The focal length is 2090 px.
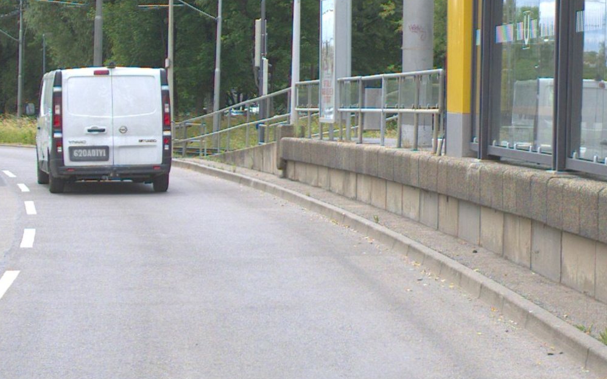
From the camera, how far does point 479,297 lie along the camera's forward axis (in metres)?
15.9

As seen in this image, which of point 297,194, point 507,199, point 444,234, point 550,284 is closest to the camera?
point 550,284

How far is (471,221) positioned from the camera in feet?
66.5

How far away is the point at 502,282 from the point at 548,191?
2.56 feet

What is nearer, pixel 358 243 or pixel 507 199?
pixel 507 199

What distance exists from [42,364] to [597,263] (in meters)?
4.40

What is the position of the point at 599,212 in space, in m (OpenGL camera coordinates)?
(1.98, -0.15, -13.92)

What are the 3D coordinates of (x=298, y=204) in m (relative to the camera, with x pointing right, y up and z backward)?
(-0.08, -0.20, -28.97)

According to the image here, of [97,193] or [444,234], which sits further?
[97,193]

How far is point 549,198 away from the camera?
15.8 metres

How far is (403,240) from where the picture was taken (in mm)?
21188

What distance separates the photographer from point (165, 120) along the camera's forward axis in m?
31.4

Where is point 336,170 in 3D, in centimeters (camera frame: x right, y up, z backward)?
(49, 28, -3076)

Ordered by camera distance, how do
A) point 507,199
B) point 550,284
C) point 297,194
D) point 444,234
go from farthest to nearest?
point 297,194, point 444,234, point 507,199, point 550,284

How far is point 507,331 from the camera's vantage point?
45.0 ft

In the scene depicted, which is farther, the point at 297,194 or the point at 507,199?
the point at 297,194

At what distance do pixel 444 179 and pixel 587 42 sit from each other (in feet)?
18.9

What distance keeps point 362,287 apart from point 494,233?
2.44 m

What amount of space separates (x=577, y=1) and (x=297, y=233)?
26.6 feet

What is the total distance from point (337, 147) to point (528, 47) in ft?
38.4

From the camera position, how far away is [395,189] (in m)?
25.5

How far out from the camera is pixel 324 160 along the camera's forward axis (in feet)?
102

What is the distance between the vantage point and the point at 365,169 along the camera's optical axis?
27384 mm
